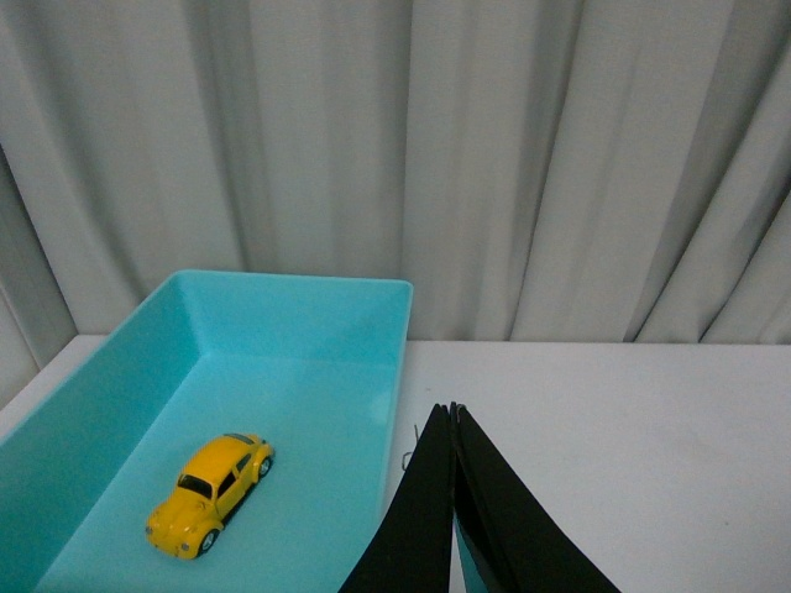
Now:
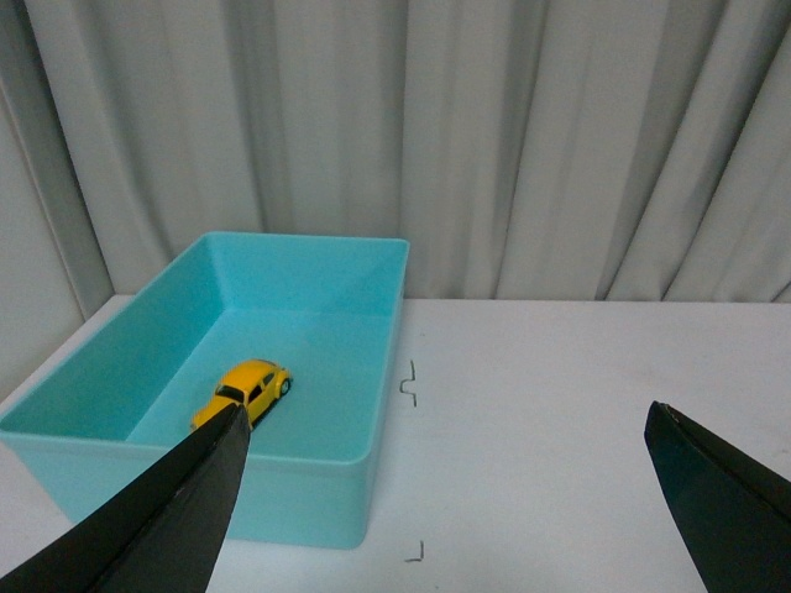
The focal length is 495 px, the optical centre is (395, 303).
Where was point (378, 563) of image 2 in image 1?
out of view
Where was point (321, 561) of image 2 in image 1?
out of view
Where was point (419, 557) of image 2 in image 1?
out of view
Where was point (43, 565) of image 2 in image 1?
on the gripper
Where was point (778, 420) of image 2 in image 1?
out of view
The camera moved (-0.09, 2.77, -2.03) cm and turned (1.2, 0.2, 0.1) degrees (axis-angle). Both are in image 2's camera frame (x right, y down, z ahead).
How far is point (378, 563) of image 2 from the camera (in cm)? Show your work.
In image 1: out of view, so can't triangulate
Depth by eye ≈ 33.7 cm
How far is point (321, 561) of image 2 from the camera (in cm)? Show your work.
In image 1: out of view, so can't triangulate
Depth by eye ≈ 33.8 cm
